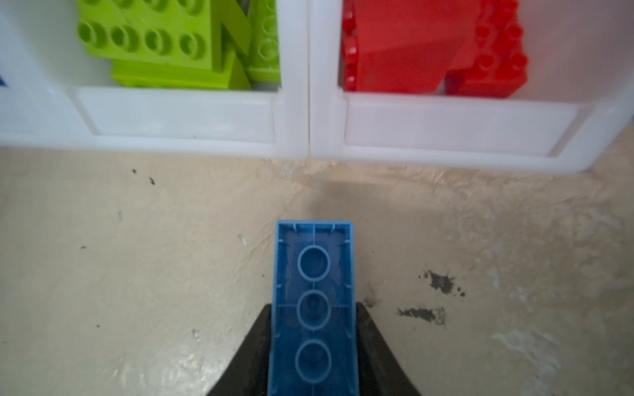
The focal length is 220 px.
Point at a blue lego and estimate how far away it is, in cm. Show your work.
Position in the image: (313, 367)
Endpoints: (272, 308), (355, 308)
Size in pixels = 355 - 272 = 83 px
True size ~ 3.1 cm
Depth = focal length * true size / size in pixels = 220 * 3.1 / 83 = 8.2 cm
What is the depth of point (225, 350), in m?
0.119
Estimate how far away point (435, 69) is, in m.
0.091
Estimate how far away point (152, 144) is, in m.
0.104
